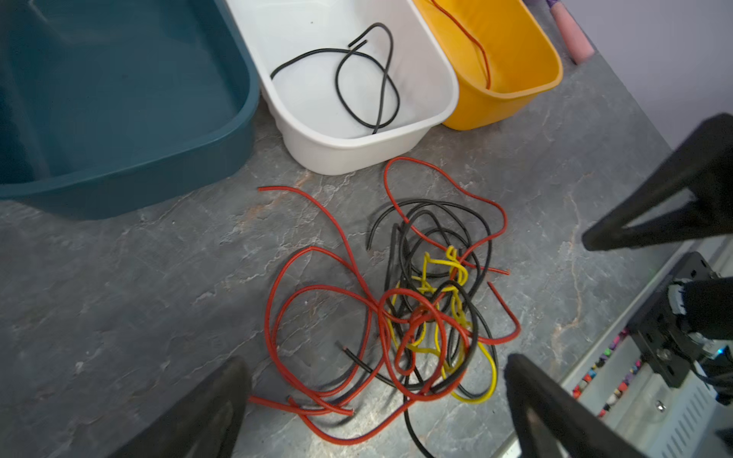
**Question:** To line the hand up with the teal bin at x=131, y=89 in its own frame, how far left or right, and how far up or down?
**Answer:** left by 0.193 metres, then up by 0.086 metres

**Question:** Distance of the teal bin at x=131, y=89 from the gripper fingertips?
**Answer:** 0.273 metres

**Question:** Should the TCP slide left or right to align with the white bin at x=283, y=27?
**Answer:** left

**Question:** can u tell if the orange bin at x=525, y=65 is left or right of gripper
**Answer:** right

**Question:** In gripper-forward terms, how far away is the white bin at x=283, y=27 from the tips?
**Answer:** 0.273 metres

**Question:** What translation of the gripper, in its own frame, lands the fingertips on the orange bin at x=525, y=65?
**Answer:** right by 0.199 metres, then up by 0.110 metres, then forward by 0.311 metres

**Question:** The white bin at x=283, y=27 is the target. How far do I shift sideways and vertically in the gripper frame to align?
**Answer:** left by 0.089 metres, then up by 0.141 metres

